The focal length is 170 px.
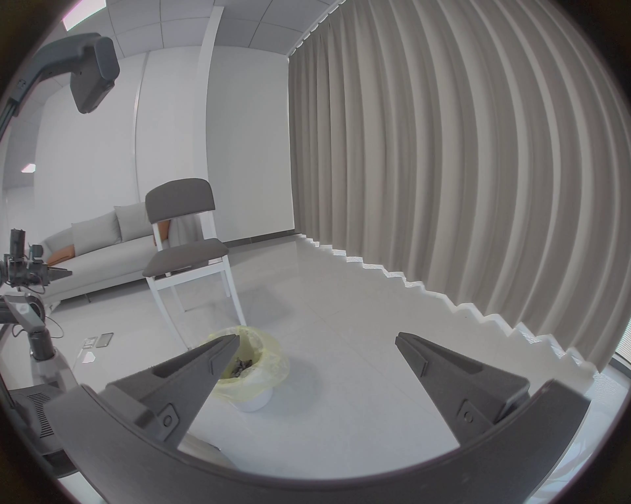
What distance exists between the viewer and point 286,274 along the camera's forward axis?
143.2 centimetres

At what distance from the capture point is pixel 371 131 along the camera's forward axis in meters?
1.112

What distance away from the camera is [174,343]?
677 millimetres

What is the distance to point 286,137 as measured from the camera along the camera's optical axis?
2.209 meters

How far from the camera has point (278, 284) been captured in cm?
126.1

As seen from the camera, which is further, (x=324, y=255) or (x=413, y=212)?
(x=324, y=255)

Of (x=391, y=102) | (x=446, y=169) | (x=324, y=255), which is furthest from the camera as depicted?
(x=324, y=255)

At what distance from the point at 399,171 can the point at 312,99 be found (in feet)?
4.806

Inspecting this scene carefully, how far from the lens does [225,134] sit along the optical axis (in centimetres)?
177.6

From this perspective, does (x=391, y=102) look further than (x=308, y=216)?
No

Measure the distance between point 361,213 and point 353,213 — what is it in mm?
72

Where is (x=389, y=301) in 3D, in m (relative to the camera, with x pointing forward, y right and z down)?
(0.991, 0.470, 0.304)

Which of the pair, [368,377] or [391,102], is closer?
[368,377]

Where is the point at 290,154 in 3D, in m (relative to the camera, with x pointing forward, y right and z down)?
(2.311, -0.367, -1.466)

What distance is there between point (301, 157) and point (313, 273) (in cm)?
159.2

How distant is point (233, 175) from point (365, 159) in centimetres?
168.9

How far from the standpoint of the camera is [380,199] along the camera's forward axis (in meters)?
1.274

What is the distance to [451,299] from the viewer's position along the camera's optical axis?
35.23 inches

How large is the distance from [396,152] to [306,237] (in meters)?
1.599

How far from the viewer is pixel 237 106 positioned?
5.662 ft

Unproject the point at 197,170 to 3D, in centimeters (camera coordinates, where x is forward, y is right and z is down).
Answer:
(121.6, -102.6, -71.6)

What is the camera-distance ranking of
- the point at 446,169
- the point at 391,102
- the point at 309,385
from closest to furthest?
the point at 309,385 → the point at 446,169 → the point at 391,102

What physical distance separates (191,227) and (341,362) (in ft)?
5.335
